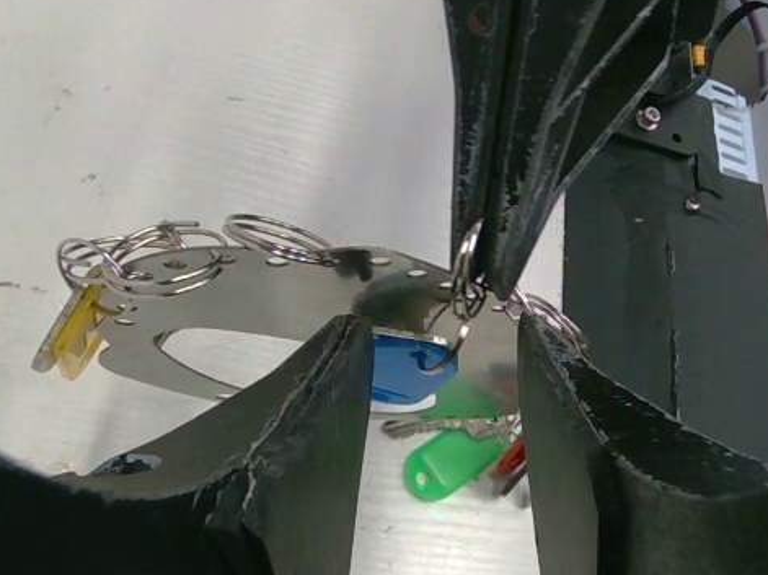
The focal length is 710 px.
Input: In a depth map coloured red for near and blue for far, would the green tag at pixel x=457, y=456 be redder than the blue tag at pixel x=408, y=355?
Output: no
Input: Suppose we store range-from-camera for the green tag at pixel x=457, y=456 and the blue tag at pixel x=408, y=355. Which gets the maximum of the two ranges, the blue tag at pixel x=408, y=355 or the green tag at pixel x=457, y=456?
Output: the green tag
